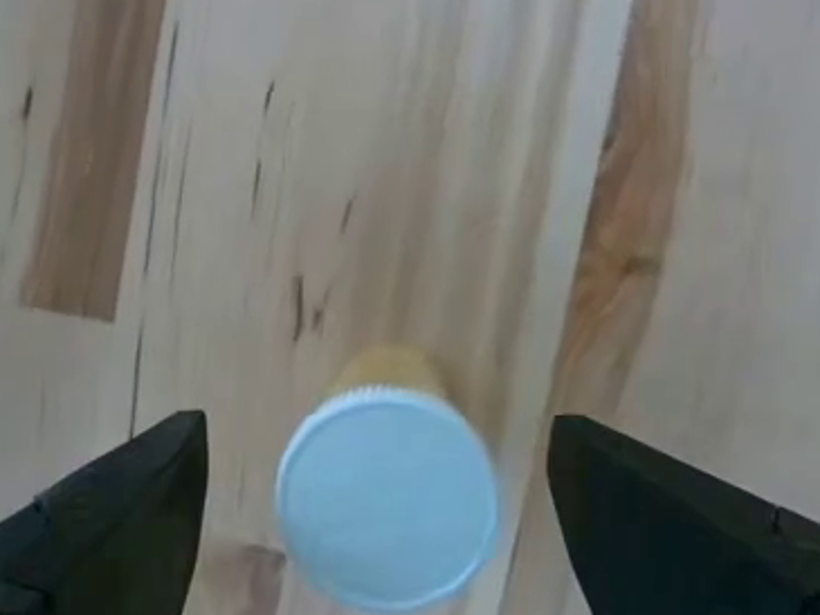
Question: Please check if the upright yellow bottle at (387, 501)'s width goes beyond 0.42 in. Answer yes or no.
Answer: Yes.

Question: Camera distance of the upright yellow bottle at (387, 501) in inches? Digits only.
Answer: 3.0

